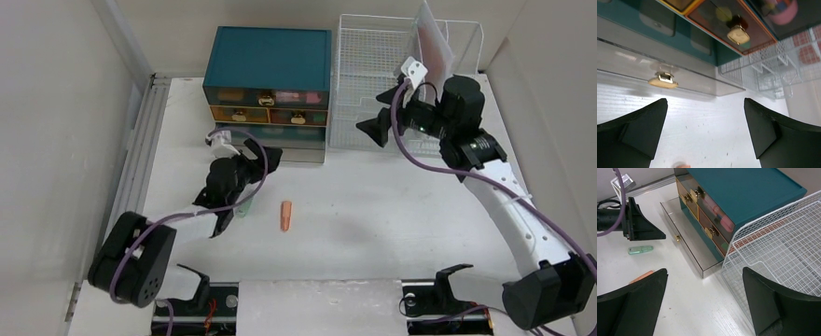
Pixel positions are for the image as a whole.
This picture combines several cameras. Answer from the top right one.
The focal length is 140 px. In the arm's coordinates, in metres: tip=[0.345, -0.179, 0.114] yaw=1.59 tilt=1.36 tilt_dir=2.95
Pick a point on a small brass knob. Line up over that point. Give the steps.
Small brass knob: pixel (663, 79)
Going straight down, the gripper lands at: (660, 113)
Gap right in the image: about -0.026 m, ignoring height (the point only appears right of the landing spot because of the viewpoint)
Gap up in the image: about 0.034 m
Image right, in the arm's axes = (cos(yaw), sin(yaw)) = (cos(1.59), sin(1.59)) = (-0.019, 1.000)
Image up, in the arm's axes = (-sin(yaw), cos(yaw)) = (-1.000, -0.019)
Move = gap right * image right + gap up * image up = -0.026 * (-0.019, 1.000) + 0.034 * (-1.000, -0.019) = (-0.034, -0.027) m
Target = tip + move = (0.345, -0.179) + (-0.034, -0.027) = (0.311, -0.206) m
Length of the move = sqrt((-0.034)^2 + (-0.027)^2) = 0.043 m
Already lined up (within 0.02 m)? 0.043 >= 0.02, so no
